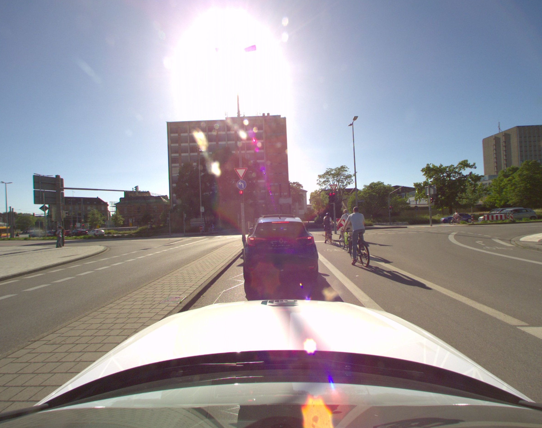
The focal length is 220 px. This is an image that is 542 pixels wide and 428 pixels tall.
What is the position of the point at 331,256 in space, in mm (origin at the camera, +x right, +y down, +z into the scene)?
(2256, 1582, 8262)

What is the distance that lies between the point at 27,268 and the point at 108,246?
35.8 ft

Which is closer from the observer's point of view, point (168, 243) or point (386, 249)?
point (386, 249)

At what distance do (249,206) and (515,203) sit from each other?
57.5 m

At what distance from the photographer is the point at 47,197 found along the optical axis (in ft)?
63.6

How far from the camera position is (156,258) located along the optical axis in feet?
31.1

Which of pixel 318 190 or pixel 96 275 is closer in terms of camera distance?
pixel 96 275

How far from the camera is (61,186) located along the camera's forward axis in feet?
66.5

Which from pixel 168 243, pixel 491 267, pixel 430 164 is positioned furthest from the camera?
pixel 430 164

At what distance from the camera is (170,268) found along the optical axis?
7002 mm

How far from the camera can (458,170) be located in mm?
44956

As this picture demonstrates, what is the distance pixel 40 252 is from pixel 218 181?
38.7m

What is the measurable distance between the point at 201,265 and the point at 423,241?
37.4 ft

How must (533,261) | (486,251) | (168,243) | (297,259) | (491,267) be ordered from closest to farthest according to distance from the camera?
(297,259) < (491,267) < (533,261) < (486,251) < (168,243)

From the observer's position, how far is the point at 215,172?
166 ft

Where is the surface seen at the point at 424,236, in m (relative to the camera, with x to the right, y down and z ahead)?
(9.74, 1.39, 13.82)

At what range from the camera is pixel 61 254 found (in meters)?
13.4

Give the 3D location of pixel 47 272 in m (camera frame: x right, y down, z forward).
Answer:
(-7.82, 2.01, 7.93)

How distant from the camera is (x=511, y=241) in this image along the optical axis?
10480mm

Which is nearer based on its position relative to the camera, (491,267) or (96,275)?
(491,267)

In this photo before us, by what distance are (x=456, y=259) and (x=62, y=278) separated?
1239cm

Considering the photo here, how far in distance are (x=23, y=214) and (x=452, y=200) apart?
97.2 m

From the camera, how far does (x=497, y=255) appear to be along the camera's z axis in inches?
300
